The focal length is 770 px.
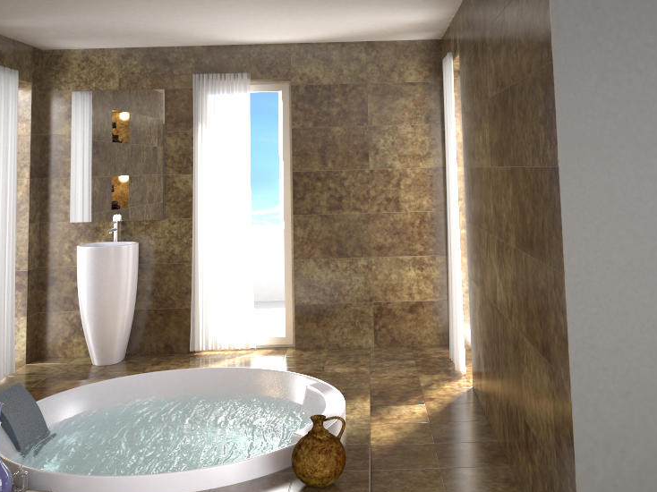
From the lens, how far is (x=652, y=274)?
2575mm

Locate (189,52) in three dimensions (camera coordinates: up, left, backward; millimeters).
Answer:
(1606, 1173, -6369)

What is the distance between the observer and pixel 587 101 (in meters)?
2.53

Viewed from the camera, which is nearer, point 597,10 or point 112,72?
point 597,10

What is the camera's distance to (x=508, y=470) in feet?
12.9

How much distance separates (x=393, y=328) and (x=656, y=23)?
4.29 m

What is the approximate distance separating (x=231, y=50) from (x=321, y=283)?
6.76 feet

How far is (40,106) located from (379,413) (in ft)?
12.4

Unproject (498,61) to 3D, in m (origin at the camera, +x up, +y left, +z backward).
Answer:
(0.87, -0.81, -3.58)

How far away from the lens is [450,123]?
5.45 m

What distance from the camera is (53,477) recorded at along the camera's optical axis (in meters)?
3.58

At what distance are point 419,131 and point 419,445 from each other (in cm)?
282

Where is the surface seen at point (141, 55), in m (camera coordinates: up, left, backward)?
(1.59, 1.57, -6.39)

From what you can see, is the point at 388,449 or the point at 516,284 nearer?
the point at 516,284

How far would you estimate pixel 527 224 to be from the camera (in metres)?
3.14

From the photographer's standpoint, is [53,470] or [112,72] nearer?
[53,470]

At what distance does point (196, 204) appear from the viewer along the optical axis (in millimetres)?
6445

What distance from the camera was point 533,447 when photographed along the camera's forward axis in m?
3.33

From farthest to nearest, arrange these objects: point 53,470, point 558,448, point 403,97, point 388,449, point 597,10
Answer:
point 403,97 > point 388,449 > point 53,470 > point 558,448 > point 597,10

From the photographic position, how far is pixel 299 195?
21.1 feet

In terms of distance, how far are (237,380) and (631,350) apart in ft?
9.93

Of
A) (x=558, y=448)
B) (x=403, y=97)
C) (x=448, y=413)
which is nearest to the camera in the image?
(x=558, y=448)

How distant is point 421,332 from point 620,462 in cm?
386
